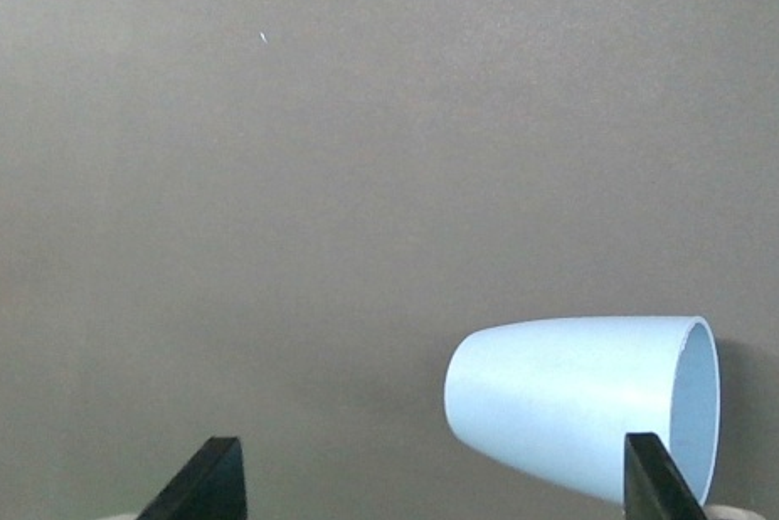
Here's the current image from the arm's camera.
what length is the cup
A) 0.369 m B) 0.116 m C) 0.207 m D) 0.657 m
B
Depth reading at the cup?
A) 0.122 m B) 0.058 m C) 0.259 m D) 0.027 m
C
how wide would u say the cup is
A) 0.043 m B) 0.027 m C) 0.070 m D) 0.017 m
C
